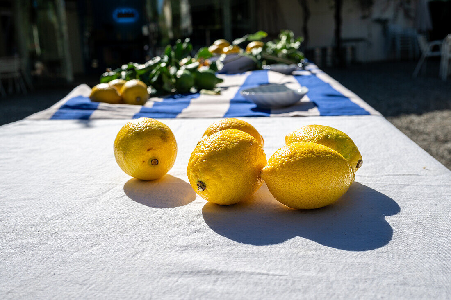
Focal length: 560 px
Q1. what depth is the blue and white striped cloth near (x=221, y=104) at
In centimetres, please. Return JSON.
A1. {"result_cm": 112.6}

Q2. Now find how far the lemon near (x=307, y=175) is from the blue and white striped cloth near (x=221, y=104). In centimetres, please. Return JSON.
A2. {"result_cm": 55.6}

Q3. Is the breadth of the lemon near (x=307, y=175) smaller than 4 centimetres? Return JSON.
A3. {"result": false}

